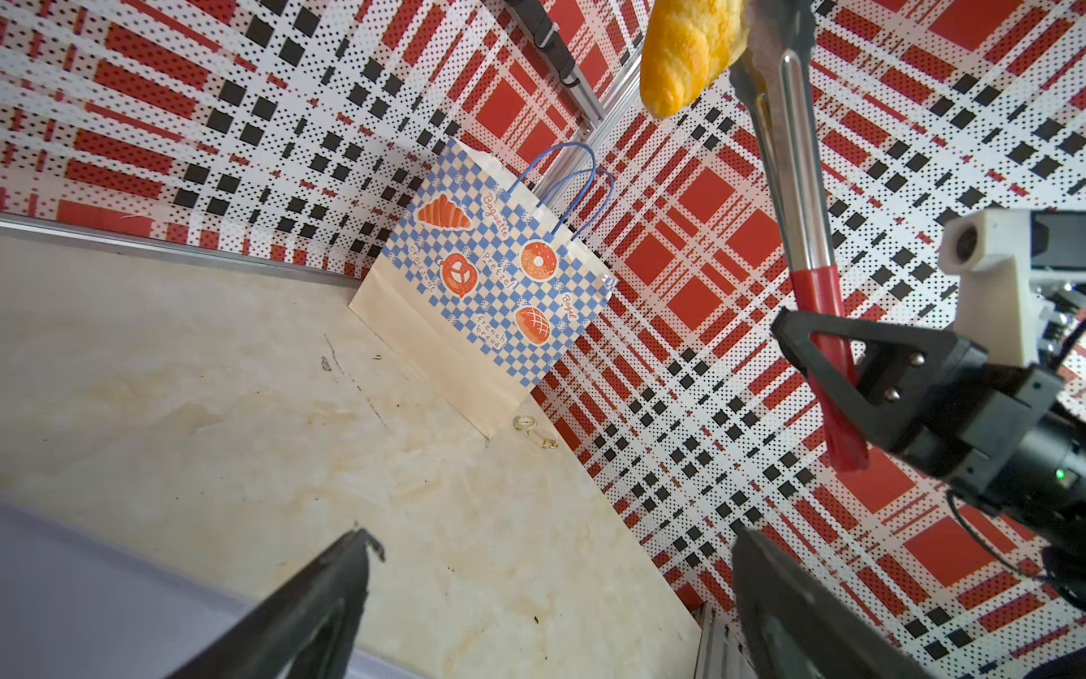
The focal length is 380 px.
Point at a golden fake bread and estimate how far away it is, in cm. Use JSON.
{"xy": [696, 41], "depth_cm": 22.7}
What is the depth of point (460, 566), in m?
0.40
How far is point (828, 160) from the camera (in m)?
0.60
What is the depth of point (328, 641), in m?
0.08
